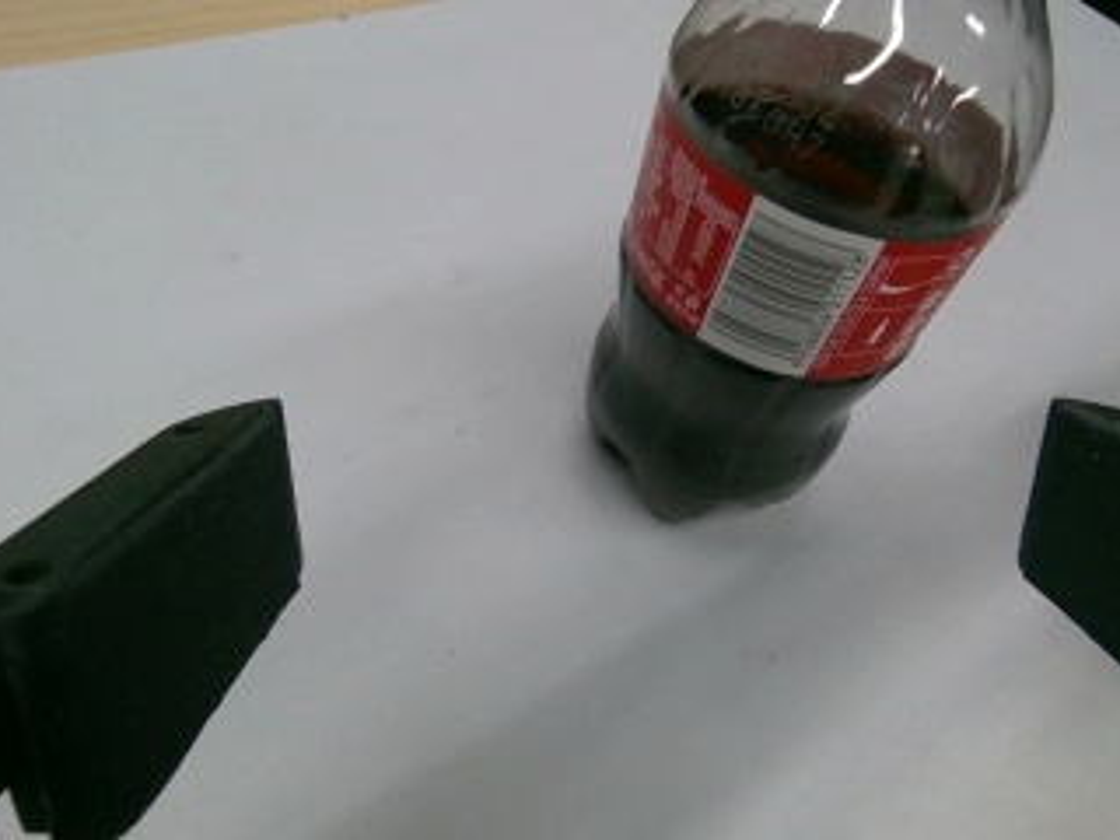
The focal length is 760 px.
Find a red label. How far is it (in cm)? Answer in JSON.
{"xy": [813, 299], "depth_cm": 12.5}
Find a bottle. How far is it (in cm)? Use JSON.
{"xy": [852, 113], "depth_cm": 11.3}
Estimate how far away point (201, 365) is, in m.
0.191
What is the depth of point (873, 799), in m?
0.158
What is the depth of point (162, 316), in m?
0.198
